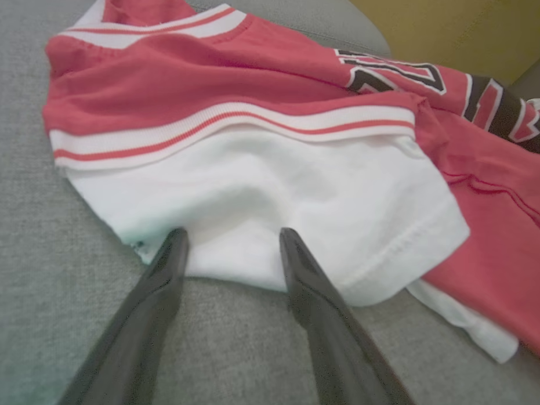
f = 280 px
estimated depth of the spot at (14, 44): 120 millimeters
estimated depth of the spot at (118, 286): 78 millimeters
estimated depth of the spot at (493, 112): 178 millimeters
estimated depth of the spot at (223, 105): 124 millimeters
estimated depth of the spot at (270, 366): 86 millimeters
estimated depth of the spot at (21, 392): 55 millimeters
